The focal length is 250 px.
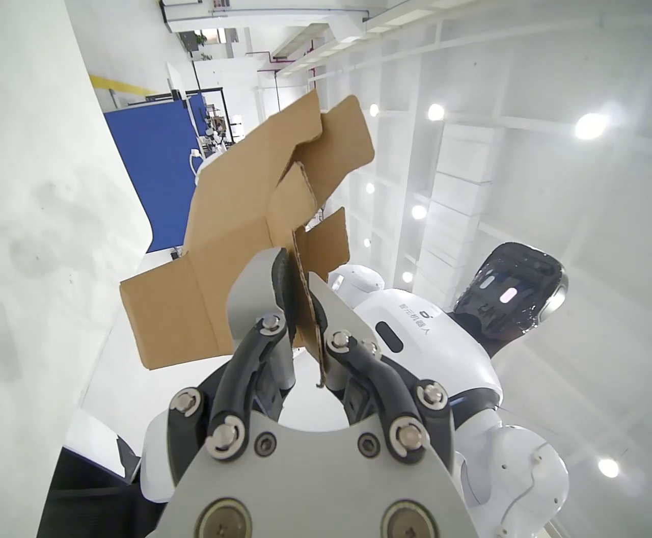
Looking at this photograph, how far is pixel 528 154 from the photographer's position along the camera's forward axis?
3438mm

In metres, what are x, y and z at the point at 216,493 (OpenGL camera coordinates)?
(-0.021, -0.046, -0.049)

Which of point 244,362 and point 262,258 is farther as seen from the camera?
point 262,258

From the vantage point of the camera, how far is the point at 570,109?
2704 mm

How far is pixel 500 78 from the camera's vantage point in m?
3.306

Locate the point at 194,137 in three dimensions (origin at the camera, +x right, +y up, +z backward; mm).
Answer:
(-522, 585, -1007)

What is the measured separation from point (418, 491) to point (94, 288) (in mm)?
464

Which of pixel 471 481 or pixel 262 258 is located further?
pixel 471 481

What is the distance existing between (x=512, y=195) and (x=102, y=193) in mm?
5048

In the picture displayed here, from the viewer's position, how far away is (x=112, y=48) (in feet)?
7.063

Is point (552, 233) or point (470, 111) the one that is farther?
point (470, 111)

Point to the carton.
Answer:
(239,204)

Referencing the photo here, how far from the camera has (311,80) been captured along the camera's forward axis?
696.2 centimetres

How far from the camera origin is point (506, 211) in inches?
155.51

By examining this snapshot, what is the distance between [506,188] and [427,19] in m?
3.178

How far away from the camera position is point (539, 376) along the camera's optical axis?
3.485 metres

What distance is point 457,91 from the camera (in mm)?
3929

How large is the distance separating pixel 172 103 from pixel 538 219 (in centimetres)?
471.6
